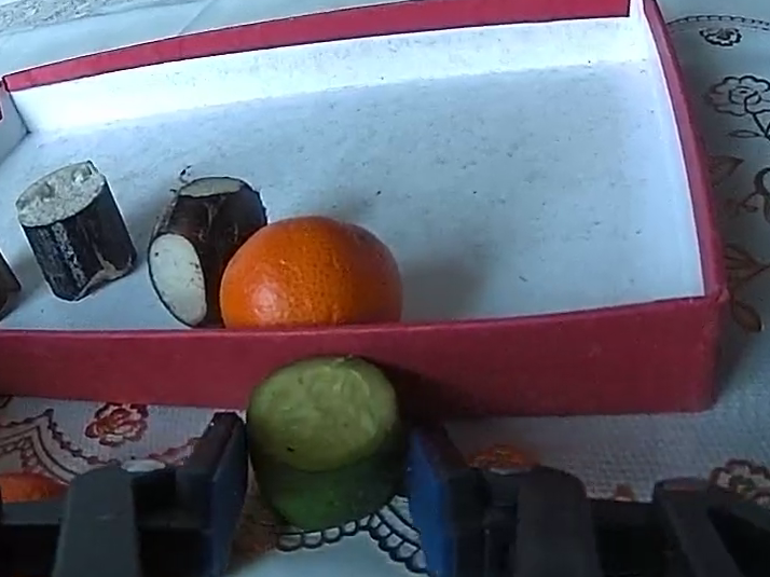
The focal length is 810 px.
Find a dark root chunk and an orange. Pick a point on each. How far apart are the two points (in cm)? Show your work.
Dark root chunk: at (207, 244), depth ≈ 20.7 cm
Orange: at (312, 273), depth ≈ 17.9 cm
Offset across the image ≈ 2.8 cm
Depth offset = 20.7 - 17.9 = 2.8 cm
Distance = √(offset across the image² + depth offset²) = √(2.8² + 2.8²) = 4.0 cm
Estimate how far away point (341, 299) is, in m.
0.177
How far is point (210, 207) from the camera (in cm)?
21.0
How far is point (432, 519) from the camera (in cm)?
10.2
